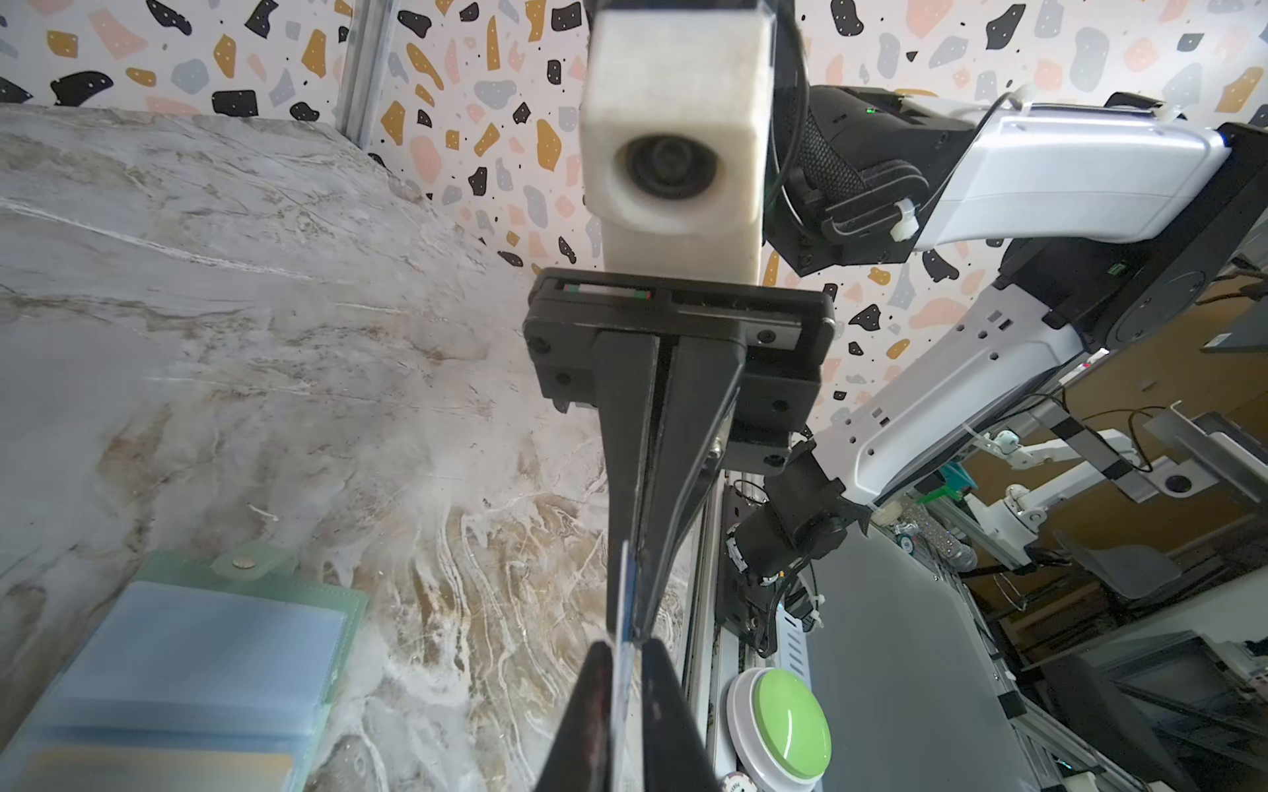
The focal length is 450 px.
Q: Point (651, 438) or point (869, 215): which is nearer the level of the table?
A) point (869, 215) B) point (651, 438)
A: B
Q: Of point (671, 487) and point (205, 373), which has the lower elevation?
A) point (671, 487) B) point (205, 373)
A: B
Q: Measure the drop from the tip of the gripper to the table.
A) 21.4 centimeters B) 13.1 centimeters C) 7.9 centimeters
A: A
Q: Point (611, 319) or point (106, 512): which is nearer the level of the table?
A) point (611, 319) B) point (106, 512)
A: B
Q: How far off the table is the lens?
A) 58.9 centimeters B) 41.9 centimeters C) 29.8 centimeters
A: C
